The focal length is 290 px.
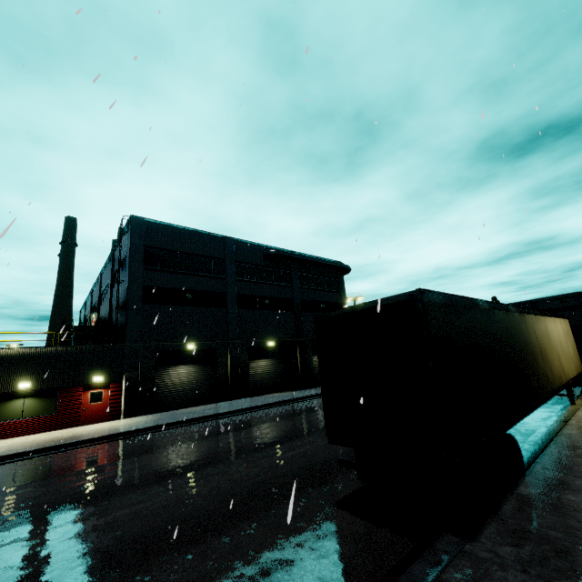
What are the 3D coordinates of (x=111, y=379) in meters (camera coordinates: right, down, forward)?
(-12.09, 5.97, 19.59)

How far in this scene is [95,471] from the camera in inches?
386

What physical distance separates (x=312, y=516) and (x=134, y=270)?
69.4 ft

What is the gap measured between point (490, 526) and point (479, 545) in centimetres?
57

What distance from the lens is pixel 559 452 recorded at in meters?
7.16

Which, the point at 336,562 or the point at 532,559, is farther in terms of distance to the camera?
the point at 336,562

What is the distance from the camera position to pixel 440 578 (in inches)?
141

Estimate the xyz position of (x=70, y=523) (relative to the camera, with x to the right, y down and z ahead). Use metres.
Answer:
(-4.83, 5.09, 6.37)

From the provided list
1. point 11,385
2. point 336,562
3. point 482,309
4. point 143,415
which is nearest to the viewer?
point 336,562

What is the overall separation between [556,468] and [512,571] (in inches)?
160

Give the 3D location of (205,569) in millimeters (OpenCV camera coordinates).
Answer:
(-1318, 4321, 4512)

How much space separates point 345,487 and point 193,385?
62.0 ft

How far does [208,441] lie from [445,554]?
34.7 ft

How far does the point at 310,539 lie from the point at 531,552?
126 inches

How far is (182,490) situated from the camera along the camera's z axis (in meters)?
7.58

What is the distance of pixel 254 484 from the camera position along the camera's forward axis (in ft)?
24.8

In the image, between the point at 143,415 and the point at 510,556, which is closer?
the point at 510,556

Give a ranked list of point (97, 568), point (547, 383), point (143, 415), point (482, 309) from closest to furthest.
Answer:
point (97, 568)
point (482, 309)
point (547, 383)
point (143, 415)

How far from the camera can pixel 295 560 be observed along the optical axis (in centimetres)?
454

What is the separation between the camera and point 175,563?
4727 mm

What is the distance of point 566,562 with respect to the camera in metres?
3.65

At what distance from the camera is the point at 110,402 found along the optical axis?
1927cm

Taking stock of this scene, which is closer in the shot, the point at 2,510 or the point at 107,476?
the point at 2,510
